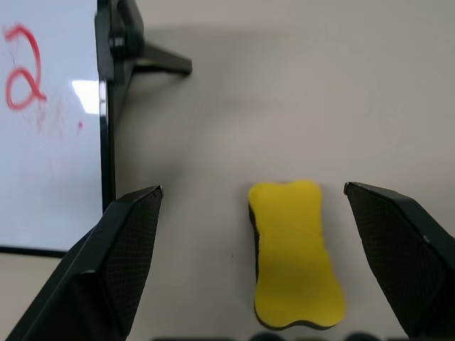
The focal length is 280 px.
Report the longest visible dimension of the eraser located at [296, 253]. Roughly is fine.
It measures roughly 73 millimetres.
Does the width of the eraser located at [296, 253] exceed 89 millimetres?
no
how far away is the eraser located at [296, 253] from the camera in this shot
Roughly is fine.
143 millimetres from the camera.
